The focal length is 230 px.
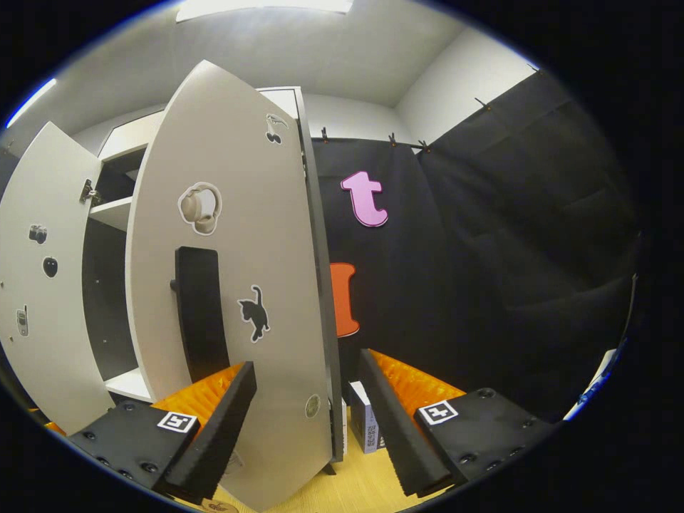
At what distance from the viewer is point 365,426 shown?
0.48m

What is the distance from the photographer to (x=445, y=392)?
0.09 m

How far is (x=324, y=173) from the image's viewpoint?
3.349ft

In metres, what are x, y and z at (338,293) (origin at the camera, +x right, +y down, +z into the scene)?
(-0.010, 0.166, 0.883)

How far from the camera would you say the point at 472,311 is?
0.95 meters

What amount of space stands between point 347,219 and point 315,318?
0.72m

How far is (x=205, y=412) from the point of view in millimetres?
68

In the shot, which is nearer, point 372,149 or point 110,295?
point 110,295

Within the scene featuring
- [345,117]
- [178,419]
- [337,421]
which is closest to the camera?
[178,419]

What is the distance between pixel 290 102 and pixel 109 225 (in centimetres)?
58.0

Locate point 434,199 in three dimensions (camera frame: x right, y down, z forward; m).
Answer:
(0.527, -0.354, 1.160)

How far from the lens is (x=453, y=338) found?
1001 mm

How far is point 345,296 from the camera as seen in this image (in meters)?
0.89

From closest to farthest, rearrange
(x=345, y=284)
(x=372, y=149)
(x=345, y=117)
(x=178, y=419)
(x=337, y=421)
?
(x=178, y=419) → (x=337, y=421) → (x=345, y=284) → (x=372, y=149) → (x=345, y=117)

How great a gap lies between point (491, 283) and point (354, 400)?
0.80 m

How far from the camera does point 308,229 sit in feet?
1.17

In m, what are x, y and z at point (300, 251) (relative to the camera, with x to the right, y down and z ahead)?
(-0.060, -0.009, 0.325)

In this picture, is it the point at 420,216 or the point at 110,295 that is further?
the point at 420,216

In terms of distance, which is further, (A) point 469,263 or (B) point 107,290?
(A) point 469,263

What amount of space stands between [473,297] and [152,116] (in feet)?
4.64

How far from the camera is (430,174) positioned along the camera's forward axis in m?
1.20

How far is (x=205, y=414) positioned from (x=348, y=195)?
1040 mm

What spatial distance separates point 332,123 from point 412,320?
1783 mm
